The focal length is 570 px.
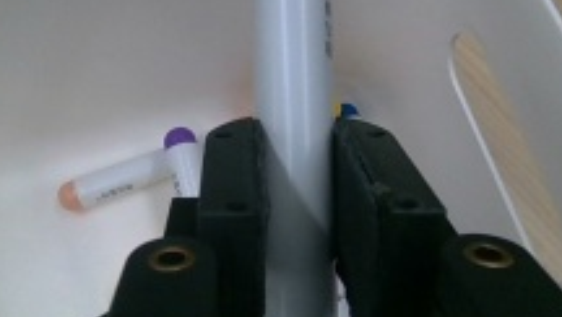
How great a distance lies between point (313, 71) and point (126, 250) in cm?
19.5

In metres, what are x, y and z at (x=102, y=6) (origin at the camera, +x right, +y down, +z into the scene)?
(-0.066, -0.056, 0.202)

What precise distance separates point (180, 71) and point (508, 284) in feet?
0.670

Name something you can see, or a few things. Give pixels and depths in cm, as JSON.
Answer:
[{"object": "magenta-capped marker", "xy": [290, 58], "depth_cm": 9.3}]

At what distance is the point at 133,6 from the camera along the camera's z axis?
8.15 inches

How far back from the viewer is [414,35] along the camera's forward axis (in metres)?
0.213

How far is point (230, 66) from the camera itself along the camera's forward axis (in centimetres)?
25.6

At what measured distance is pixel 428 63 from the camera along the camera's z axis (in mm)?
215

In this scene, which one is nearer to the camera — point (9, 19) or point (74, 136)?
point (9, 19)

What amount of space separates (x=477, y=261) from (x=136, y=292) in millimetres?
41

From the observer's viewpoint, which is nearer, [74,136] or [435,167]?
[435,167]

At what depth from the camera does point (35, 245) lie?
0.865 feet

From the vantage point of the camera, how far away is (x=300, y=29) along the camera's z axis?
0.306 ft

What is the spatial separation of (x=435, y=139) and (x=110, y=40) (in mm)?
135

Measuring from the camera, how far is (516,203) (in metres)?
0.278

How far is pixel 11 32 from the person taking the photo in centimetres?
20.0

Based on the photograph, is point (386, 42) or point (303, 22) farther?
point (386, 42)

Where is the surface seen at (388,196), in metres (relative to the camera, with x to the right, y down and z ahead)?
(0.014, 0.005, 0.077)
